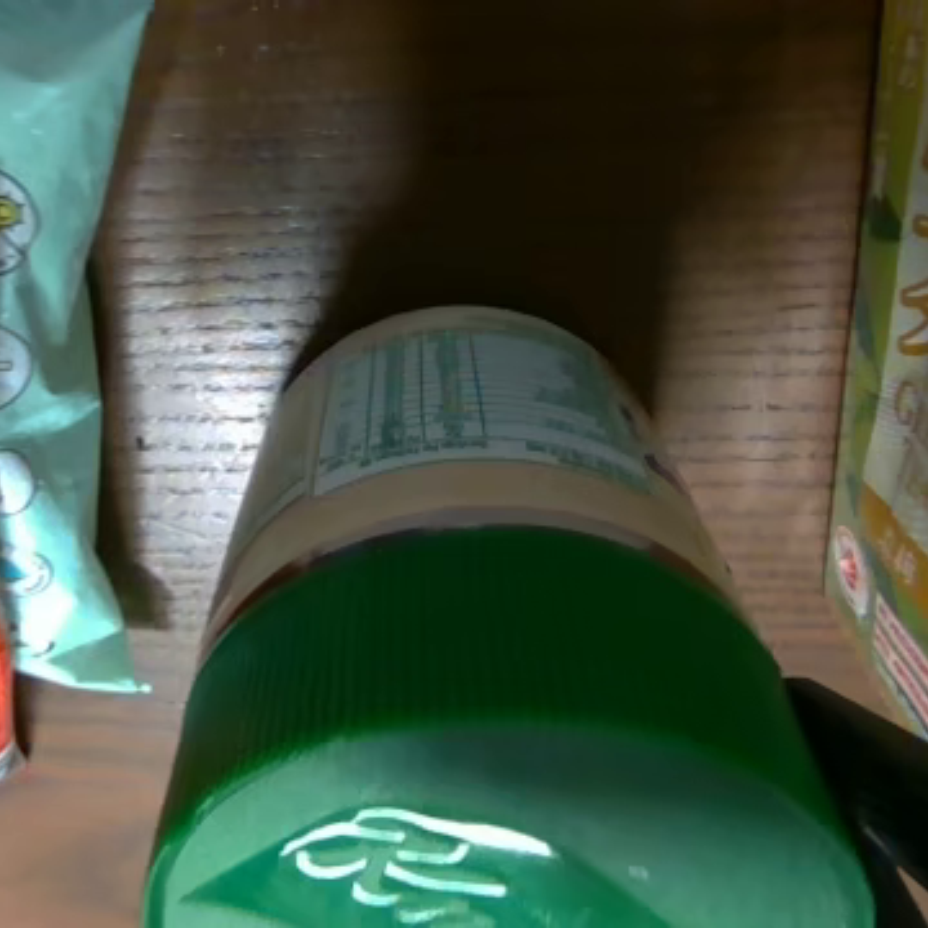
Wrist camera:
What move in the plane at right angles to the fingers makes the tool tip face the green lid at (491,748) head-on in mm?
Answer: 11 mm right; 26 mm up.
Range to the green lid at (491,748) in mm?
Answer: 62 mm.
